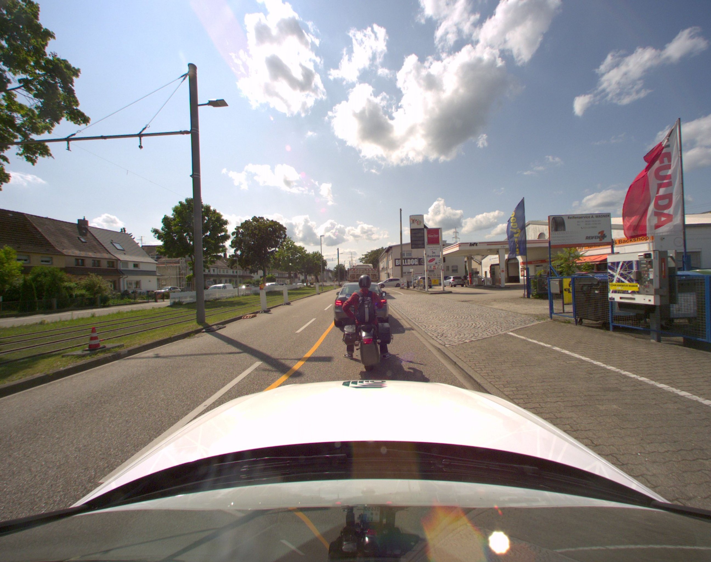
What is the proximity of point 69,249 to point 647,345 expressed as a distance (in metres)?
48.0

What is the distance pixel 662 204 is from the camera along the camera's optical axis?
8.55m

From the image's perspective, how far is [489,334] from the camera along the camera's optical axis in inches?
267

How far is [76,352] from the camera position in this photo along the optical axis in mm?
5973

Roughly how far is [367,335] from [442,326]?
14.2ft

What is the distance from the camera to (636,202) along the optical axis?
348 inches

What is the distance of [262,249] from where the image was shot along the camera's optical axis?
136 ft

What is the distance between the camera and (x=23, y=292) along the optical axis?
18682mm

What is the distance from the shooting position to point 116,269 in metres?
36.2

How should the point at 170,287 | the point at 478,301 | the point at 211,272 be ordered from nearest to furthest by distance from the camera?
1. the point at 478,301
2. the point at 170,287
3. the point at 211,272

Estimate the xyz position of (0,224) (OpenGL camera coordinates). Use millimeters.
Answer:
(-36332, 5461, -26821)

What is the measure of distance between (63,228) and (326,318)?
42.7 meters

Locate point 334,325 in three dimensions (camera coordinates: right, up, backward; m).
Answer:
(-0.86, -1.55, -8.95)

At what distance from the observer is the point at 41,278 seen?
21966mm

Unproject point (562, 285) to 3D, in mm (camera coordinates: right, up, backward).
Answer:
(5914, -165, -7784)

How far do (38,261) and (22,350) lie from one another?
3164 cm

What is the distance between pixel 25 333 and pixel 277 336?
1083 centimetres

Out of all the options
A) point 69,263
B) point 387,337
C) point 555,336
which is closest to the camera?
point 387,337

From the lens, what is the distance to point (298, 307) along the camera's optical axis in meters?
16.3

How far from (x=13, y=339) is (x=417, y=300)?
17673mm

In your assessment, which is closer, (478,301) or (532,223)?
(478,301)

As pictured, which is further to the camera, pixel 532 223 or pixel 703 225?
pixel 532 223

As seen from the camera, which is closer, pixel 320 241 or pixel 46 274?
pixel 46 274
